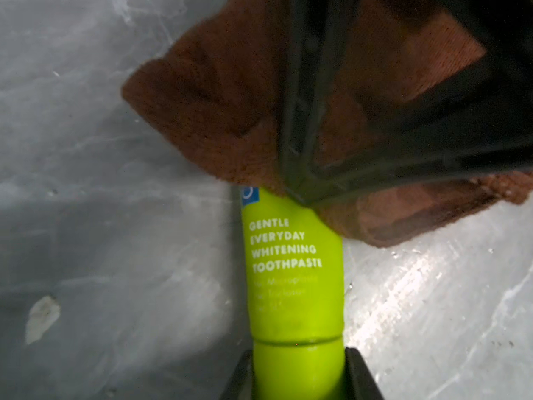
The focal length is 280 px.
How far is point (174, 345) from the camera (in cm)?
9.5
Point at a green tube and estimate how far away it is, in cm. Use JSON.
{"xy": [295, 275], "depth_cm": 8.7}
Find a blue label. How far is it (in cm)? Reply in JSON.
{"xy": [249, 195], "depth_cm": 9.4}
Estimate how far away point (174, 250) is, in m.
0.101
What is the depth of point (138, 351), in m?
0.093
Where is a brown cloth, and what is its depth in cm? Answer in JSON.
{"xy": [207, 93], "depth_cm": 9.3}
